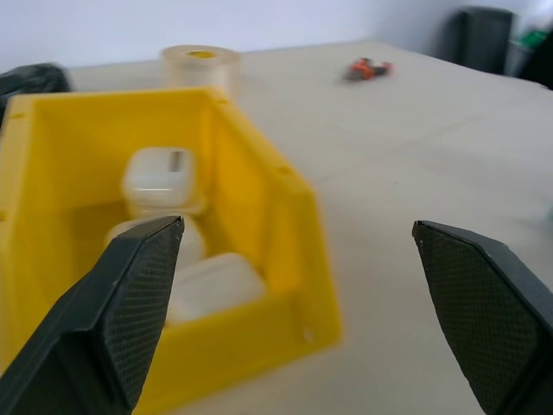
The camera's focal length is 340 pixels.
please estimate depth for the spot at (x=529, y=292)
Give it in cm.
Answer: It's 6.1 cm away.
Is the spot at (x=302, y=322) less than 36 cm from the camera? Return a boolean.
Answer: true
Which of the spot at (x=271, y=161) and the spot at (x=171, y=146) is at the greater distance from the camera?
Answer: The spot at (x=171, y=146) is further away.
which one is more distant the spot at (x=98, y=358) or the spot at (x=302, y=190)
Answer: the spot at (x=302, y=190)
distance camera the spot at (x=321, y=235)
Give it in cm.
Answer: Close to 15.9 cm.
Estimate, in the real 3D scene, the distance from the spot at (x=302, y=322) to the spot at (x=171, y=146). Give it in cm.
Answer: Close to 16.7 cm.
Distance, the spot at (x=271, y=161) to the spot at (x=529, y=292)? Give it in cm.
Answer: roughly 13.5 cm
